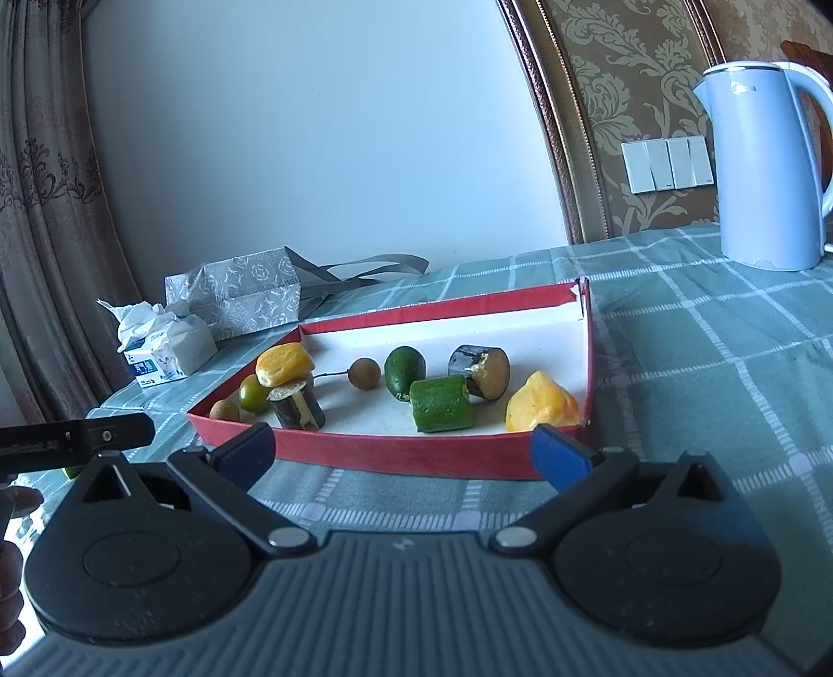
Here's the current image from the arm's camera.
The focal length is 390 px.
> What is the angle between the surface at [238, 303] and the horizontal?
Approx. 66 deg.
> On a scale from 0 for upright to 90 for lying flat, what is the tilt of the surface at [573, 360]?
Approx. 88 deg.
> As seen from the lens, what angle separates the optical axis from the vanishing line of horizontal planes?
Approx. 22 deg.
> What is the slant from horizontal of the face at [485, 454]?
Approx. 82 deg.
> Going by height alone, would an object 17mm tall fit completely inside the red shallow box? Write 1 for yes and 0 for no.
1
